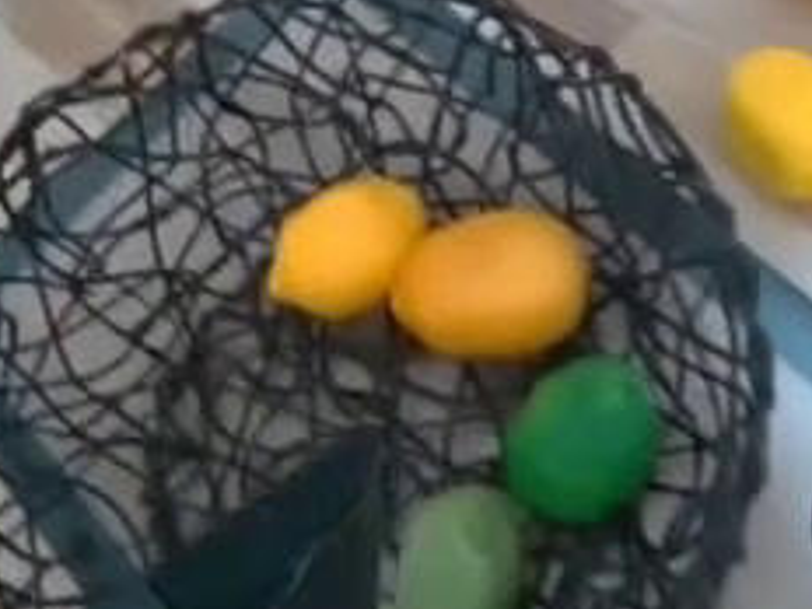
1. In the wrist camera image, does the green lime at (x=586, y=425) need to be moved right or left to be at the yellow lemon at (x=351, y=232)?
left
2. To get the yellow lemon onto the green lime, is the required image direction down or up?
down
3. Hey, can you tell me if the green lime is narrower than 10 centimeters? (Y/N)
Y
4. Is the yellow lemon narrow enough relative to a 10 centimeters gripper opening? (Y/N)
Y
